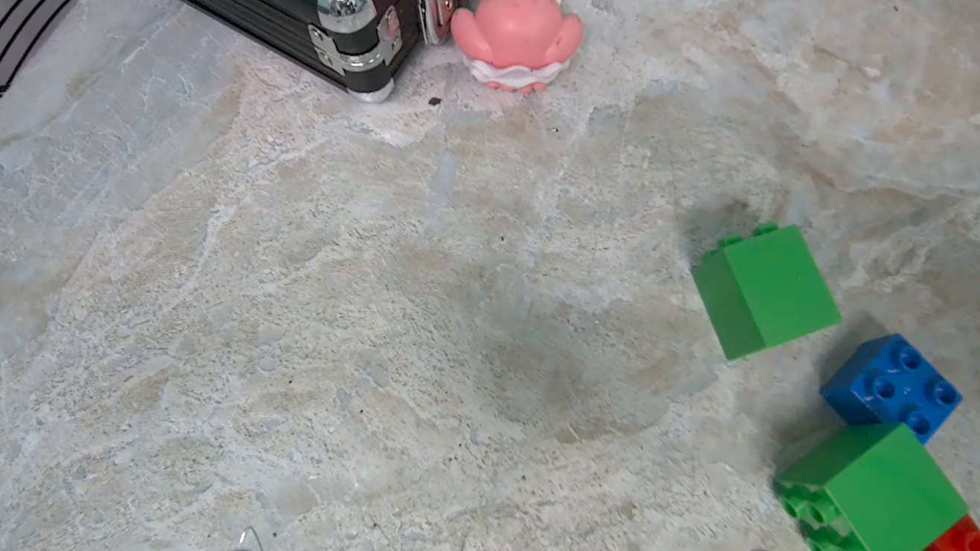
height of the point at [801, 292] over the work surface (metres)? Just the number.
0.03

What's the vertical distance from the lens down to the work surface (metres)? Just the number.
0.21

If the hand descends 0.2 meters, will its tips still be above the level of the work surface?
no

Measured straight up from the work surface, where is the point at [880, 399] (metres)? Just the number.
0.02

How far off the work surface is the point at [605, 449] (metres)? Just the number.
0.00

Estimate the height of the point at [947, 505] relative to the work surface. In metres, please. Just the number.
0.03

